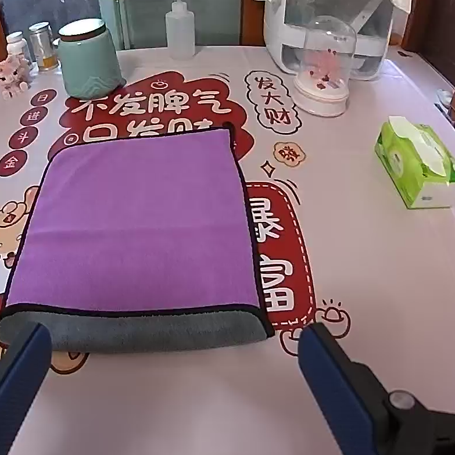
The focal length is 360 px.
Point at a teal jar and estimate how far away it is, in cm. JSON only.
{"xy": [87, 55], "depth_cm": 56.5}
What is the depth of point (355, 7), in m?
0.527
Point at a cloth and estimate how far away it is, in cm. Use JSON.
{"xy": [139, 249], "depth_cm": 41.3}
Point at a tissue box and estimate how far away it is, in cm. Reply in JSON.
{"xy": [426, 176], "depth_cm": 39.4}
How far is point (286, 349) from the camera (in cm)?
33.3
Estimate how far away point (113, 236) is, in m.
0.427
